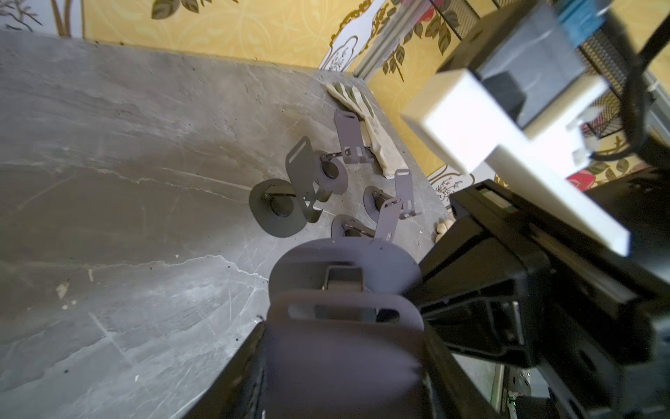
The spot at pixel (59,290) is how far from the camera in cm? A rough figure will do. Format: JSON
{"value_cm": 18}
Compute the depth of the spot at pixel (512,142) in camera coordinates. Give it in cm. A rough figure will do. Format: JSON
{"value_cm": 8}
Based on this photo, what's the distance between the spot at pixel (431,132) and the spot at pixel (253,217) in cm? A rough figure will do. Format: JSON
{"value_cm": 26}
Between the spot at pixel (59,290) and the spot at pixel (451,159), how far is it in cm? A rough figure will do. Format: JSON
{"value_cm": 28}
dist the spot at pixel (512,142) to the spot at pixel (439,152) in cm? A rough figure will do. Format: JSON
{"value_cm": 2}
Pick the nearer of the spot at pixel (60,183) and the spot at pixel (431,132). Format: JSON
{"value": "spot at pixel (431,132)"}
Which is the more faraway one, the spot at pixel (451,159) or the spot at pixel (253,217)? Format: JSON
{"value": "spot at pixel (253,217)"}
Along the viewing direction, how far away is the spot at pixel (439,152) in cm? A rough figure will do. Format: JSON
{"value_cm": 8}
